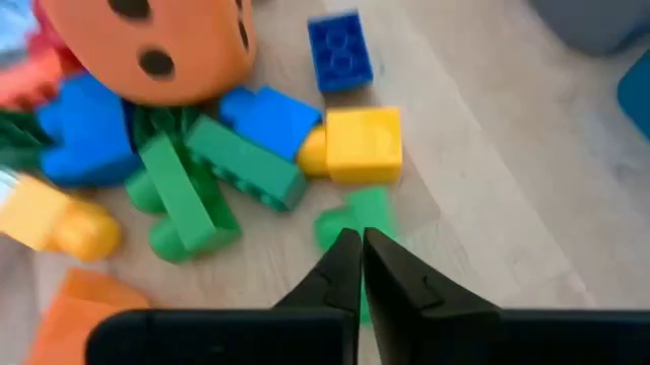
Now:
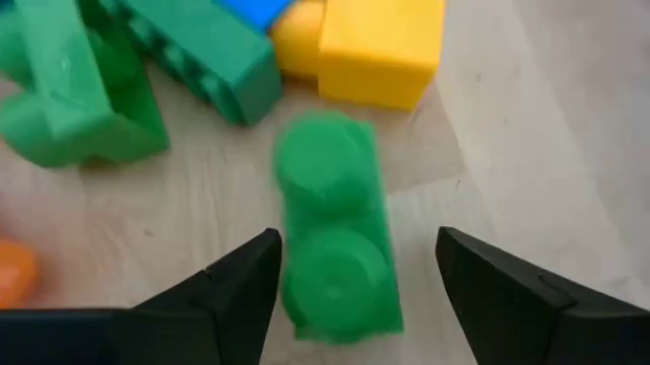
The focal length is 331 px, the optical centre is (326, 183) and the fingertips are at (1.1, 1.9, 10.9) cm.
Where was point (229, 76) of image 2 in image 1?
[276, 192]
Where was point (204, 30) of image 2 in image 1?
[257, 167]
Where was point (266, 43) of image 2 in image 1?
[295, 167]
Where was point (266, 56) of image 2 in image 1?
[296, 174]
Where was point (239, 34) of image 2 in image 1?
[277, 165]
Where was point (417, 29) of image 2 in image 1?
[384, 141]
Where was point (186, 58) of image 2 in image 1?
[249, 187]
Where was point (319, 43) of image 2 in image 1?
[326, 160]
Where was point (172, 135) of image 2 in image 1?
[243, 227]
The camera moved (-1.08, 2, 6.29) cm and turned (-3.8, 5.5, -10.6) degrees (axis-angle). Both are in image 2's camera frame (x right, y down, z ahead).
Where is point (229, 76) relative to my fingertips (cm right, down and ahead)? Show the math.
Match in image 1: (276, 192)
Lens distortion: small
Corrected for the turn = (276, 192) rotated by (3.8, -5.5, 10.6) degrees = (244, 158)
Disparity in y = 158 - 76 = 82 px
Pixels from centre = 158 - 183 = -25 px
Depth = (focal length * move down - pixels from centre * move ahead) / disparity = (331 * 2 - (-25) * 6.29) / 82 = (662 - (-157.25)) / 82 = 819.25 / 82 = 10.0 cm
Right of the camera = (x - centre x) * depth / focal length = (229 - 326) * 10.0 / 331 = -2.9 cm
Down from the camera = (y - centre y) * depth / focal length = (76 - 183) * 10.0 / 331 = -3.2 cm
Offset = (right, down, depth) - fingertips = (-2.9, -3.2, 10.0) - (1.1, 1.9, 10.9) = (-4.0, -5.1, -0.9) cm
If I closed now, would that point be between the fingertips? no
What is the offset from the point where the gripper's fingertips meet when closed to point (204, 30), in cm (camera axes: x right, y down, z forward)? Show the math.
Match in image 1: (257, 167)
Lens distortion: small
Corrected for the turn = (257, 167) rotated by (3.8, -5.5, 10.6) degrees = (229, 128)
Disparity in y = 128 - 30 = 98 px
Pixels from centre = 128 - 183 = -55 px
Depth = (focal length * move down - pixels from centre * move ahead) / disparity = (331 * 2 - (-55) * 6.29) / 98 = (662 - (-345.95)) / 98 = 1007.95 / 98 = 10.3 cm
Right of the camera = (x - centre x) * depth / focal length = (204 - 326) * 10.3 / 331 = -3.8 cm
Down from the camera = (y - centre y) * depth / focal length = (30 - 183) * 10.3 / 331 = -4.8 cm
Offset = (right, down, depth) - fingertips = (-3.8, -4.8, 10.3) - (1.1, 1.9, 10.9) = (-4.9, -6.7, -0.6) cm
If I closed now, would that point be between the fingertips? no
